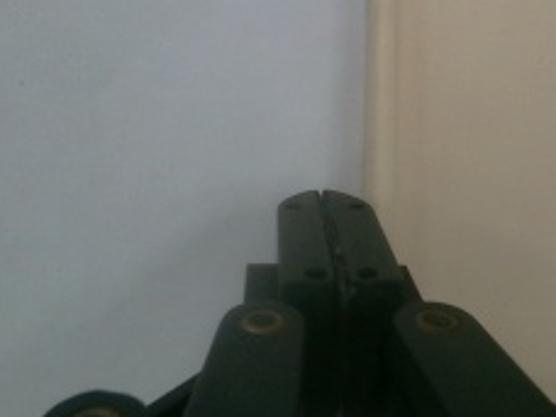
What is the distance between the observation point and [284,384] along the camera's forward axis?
0.057 metres

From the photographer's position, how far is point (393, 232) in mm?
103

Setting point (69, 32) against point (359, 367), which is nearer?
point (359, 367)

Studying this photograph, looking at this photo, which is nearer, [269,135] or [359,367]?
[359,367]

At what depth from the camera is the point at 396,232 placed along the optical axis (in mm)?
103

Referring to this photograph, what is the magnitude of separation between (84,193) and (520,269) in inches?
3.59

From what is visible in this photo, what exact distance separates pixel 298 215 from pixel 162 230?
0.115 ft

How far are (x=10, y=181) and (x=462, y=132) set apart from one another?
0.334 ft

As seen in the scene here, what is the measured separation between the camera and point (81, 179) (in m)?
0.114

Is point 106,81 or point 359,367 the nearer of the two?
point 359,367

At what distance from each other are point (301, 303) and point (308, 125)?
2.27 inches

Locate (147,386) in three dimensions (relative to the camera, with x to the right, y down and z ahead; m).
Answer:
(-0.026, 0.036, 0.106)

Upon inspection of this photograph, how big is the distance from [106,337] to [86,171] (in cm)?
3.6

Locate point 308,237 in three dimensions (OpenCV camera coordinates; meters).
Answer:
(0.005, 0.005, 0.086)

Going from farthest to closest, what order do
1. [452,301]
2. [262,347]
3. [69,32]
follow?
[69,32] → [452,301] → [262,347]

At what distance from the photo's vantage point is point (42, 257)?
0.361 ft

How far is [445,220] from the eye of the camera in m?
0.104

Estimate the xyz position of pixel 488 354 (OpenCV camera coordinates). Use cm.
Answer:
(2.4, 1.7, 6.2)

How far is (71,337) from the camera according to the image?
4.20 inches

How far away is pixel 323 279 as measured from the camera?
2.96 inches

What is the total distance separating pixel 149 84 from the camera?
0.121 meters

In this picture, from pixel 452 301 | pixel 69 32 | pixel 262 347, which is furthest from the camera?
pixel 69 32

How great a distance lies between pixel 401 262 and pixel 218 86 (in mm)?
57
